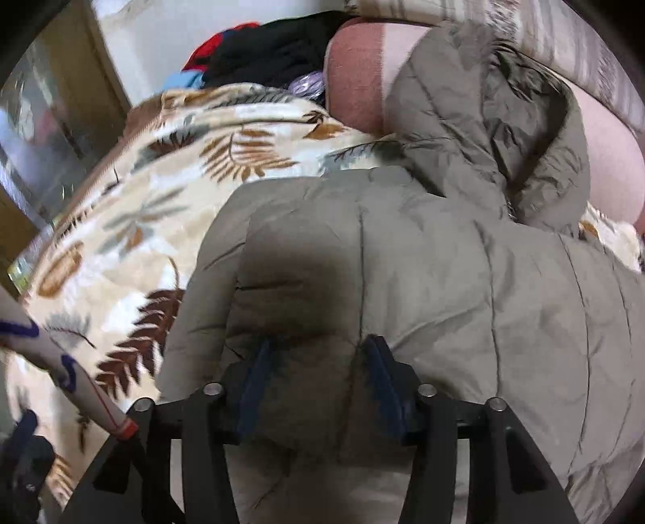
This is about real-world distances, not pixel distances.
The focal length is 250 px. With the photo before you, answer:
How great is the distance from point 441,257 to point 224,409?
0.396ft

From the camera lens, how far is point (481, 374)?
0.09m

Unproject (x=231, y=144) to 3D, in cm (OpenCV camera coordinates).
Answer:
(-12.3, -18.8, 29.9)

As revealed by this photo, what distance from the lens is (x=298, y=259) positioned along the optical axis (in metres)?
0.12

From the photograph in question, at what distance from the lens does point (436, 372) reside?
0.10 meters

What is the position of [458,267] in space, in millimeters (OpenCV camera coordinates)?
(73, -5, 116)

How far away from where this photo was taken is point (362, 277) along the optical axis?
11.9 centimetres

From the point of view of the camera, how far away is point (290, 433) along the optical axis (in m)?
0.10

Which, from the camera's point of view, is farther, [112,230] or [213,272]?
[112,230]

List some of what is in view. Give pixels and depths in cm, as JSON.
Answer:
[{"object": "olive padded jacket", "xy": [423, 282], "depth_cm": 11.5}]

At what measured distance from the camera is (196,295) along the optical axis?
13.5 centimetres

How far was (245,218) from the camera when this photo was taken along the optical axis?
15.3 cm

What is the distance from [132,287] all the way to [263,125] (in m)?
0.28

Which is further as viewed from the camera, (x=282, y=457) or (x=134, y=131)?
(x=134, y=131)

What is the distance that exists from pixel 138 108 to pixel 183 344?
697mm

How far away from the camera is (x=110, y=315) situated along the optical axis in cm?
18.4

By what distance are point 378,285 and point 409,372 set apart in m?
0.05

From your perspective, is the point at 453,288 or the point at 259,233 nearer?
the point at 453,288
